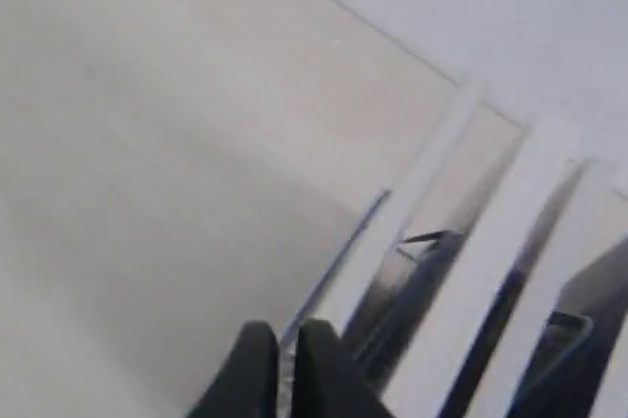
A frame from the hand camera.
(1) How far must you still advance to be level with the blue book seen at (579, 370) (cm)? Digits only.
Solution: 12.0
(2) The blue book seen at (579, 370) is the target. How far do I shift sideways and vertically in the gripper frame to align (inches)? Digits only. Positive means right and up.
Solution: (4.4, -3.4)
